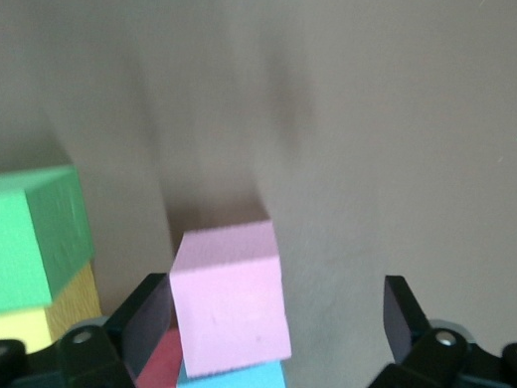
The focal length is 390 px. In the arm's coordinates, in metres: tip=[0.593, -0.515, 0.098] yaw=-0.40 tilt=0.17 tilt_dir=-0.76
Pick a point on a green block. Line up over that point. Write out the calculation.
Green block: pixel (35, 239)
Going straight down, the gripper lands at: (270, 267)
Error right in the image ≈ -0.113 m
Error up in the image ≈ 0.019 m
Image right, in the arm's axes = (cos(yaw), sin(yaw)) = (cos(-0.40), sin(-0.40)) = (0.921, -0.389)
Image up, in the arm's axes = (-sin(yaw), cos(yaw)) = (0.389, 0.921)
Move = error right × image right + error up × image up = -0.113 × (0.921, -0.389) + 0.019 × (0.389, 0.921) = (-0.097, 0.061) m
Goal = tip + move = (0.593, -0.515) + (-0.097, 0.061) = (0.496, -0.454) m
Length of the move = √((-0.097)² + 0.061²) = 0.115 m
Lined up to begin with (within 0.02 m)? 0.115 ≥ 0.02, so no
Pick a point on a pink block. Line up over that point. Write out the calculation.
Pink block: pixel (225, 278)
Going straight down, the gripper lands at: (270, 267)
Error right in the image ≈ -0.023 m
Error up in the image ≈ -0.003 m
Image right, in the arm's axes = (cos(yaw), sin(yaw)) = (cos(-0.40), sin(-0.40)) = (0.921, -0.389)
Image up, in the arm's axes = (-sin(yaw), cos(yaw)) = (0.389, 0.921)
Move = error right × image right + error up × image up = -0.023 × (0.921, -0.389) + (-0.003) × (0.389, 0.921) = (-0.022, 0.006) m
Goal = tip + move = (0.593, -0.515) + (-0.022, 0.006) = (0.571, -0.509) m
Length of the move = √((-0.022)² + 0.006²) = 0.023 m
Lined up to begin with (within 0.02 m)? 0.023 ≥ 0.02, so no
